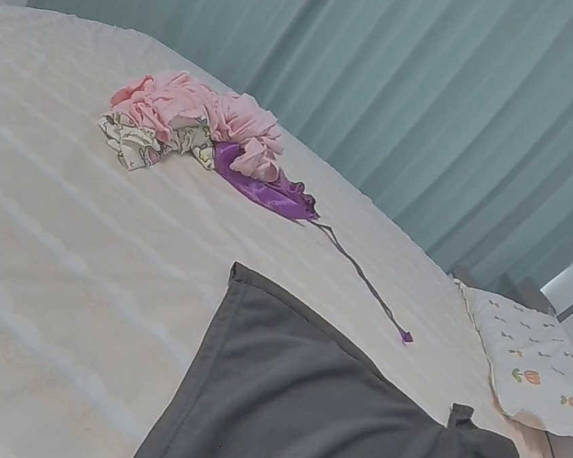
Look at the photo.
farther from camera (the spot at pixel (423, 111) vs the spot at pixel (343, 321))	the spot at pixel (423, 111)
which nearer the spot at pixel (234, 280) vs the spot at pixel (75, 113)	the spot at pixel (234, 280)
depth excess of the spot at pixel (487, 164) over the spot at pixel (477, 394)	877 millimetres
